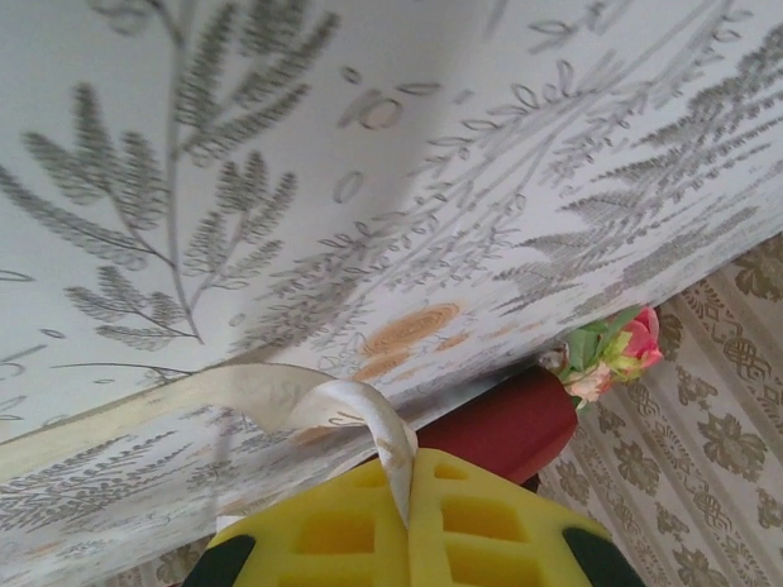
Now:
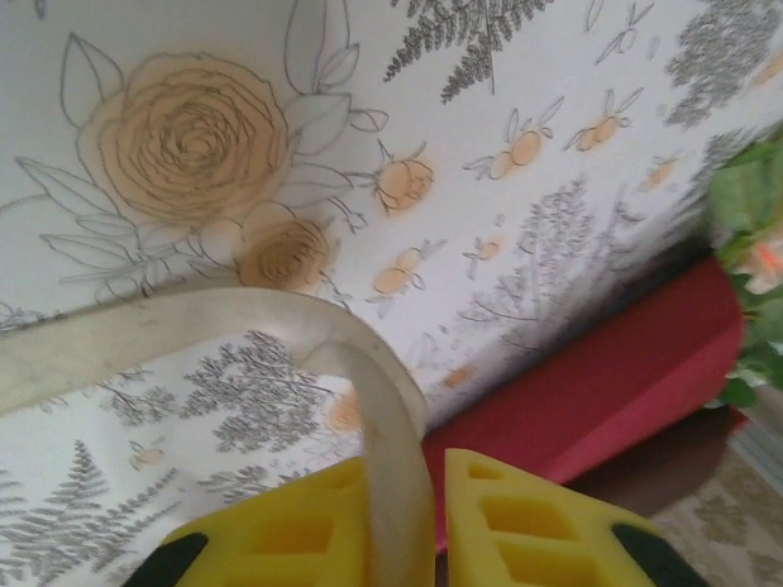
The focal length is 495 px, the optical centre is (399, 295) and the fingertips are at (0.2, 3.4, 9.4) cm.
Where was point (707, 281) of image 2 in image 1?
[557, 394]
